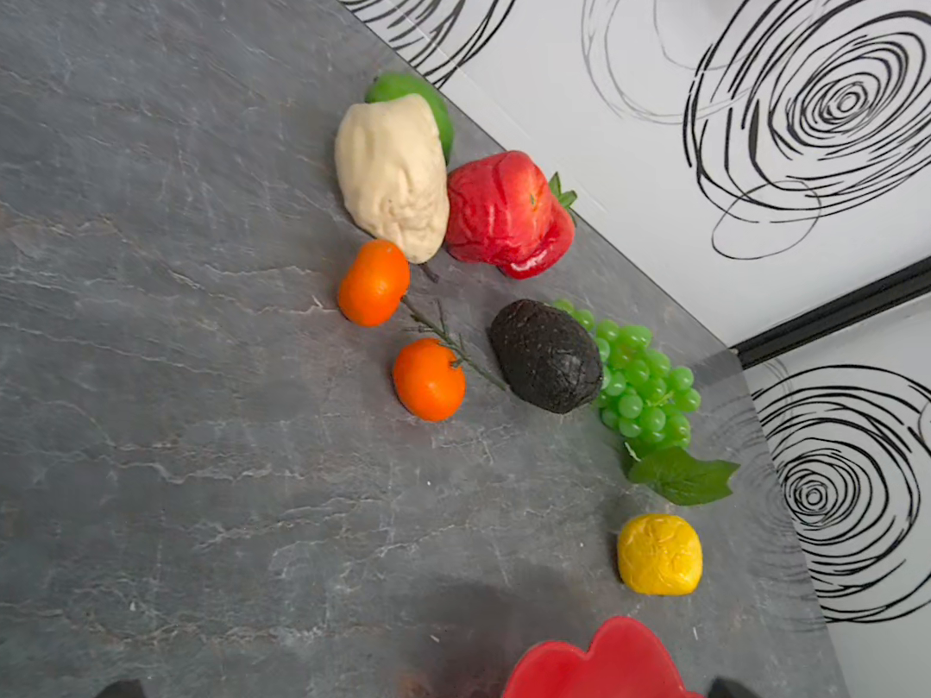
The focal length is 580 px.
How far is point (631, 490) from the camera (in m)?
0.464
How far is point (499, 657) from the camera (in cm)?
29.7
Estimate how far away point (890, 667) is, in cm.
65.7
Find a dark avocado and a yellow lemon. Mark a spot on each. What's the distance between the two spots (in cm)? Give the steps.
Dark avocado: pixel (546, 351), depth ≈ 36.8 cm
Yellow lemon: pixel (661, 556), depth ≈ 37.8 cm
Gap in the image plane ≈ 14.6 cm
Depth gap = 37.8 − 36.8 = 1.0 cm
Distance = √(gap in the image plane² + depth gap²) = √(14.6² + 1.0²) = 14.6 cm
